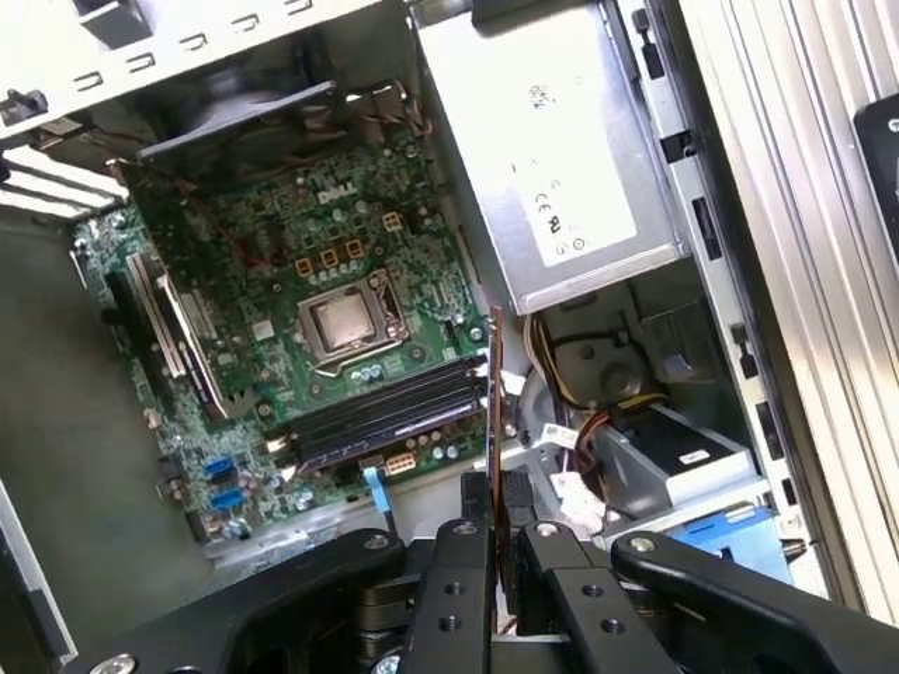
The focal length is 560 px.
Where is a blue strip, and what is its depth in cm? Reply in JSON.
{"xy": [372, 478], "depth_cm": 37.2}
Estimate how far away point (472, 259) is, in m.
0.39
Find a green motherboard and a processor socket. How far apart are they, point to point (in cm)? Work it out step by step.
Green motherboard: at (319, 288), depth ~ 38.2 cm
Processor socket: at (354, 322), depth ~ 38.0 cm
Offset across the image ~ 3.4 cm
Depth offset = 38.2 - 38.0 = 0.2 cm
Distance = sqrt(offset across the image**2 + depth offset**2) = sqrt(3.4**2 + 0.2**2) = 3.4 cm
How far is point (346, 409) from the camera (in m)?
0.39
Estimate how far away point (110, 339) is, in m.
0.38
